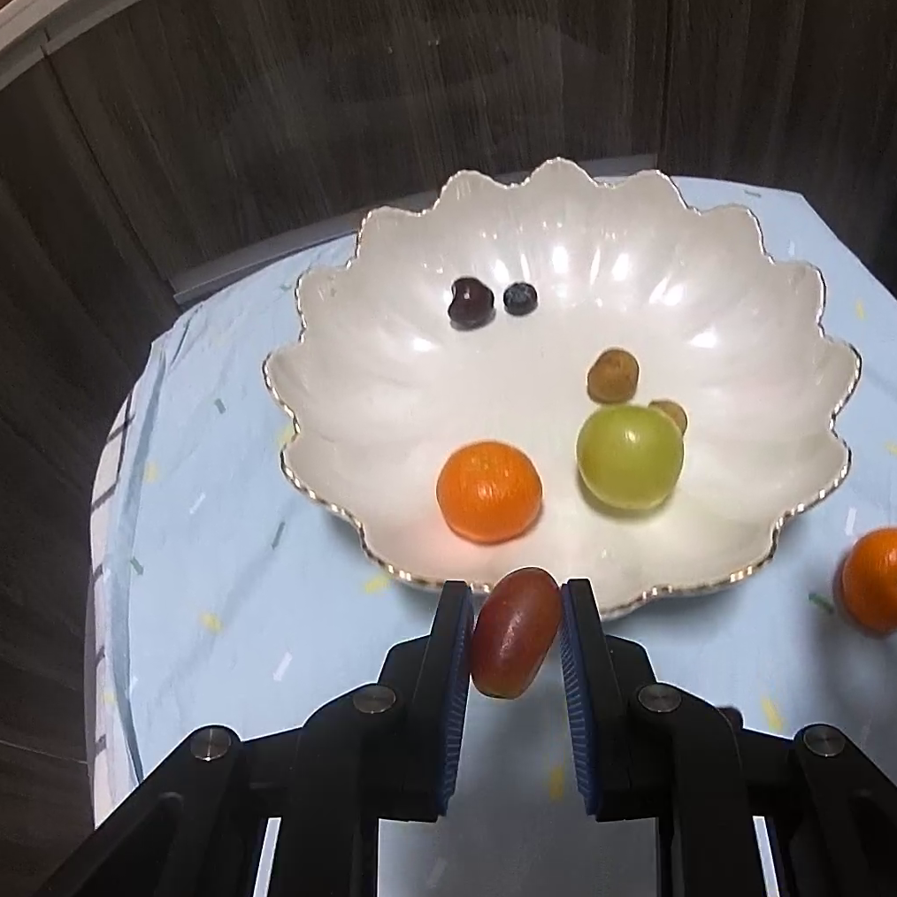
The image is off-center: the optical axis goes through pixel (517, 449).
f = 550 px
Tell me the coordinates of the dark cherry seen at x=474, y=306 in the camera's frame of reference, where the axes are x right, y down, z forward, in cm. (-2.4, -9.1, 31.6)
